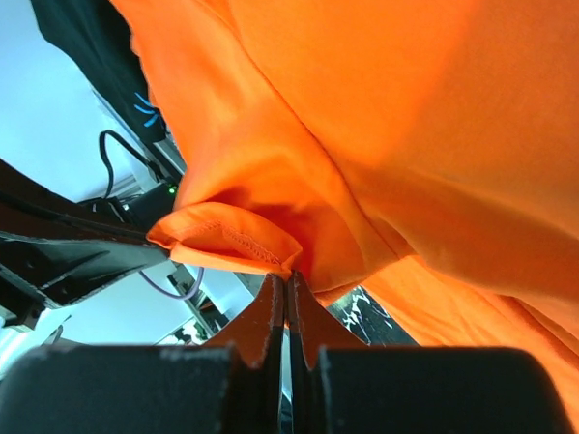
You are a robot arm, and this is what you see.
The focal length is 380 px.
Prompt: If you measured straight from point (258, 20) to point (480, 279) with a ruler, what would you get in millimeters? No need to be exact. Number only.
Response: 122

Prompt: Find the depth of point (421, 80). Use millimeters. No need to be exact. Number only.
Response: 111

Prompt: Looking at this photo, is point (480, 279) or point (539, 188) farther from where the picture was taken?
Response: point (480, 279)

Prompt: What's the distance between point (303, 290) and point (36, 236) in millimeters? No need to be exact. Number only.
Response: 180

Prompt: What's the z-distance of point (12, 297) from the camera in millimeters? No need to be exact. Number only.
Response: 232

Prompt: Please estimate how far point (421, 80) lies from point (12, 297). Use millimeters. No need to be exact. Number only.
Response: 260

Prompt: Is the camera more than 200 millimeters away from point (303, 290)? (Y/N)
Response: N

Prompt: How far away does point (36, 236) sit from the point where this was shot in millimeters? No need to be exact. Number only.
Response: 214

